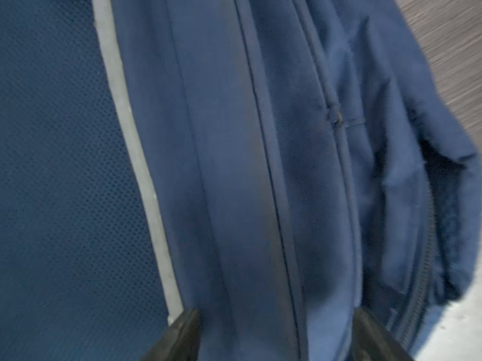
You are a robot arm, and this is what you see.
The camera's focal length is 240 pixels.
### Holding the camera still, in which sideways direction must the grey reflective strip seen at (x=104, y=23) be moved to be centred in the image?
Right.

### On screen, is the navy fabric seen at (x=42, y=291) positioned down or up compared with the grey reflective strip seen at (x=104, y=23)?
Down.

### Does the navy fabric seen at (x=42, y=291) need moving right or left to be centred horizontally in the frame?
Right.

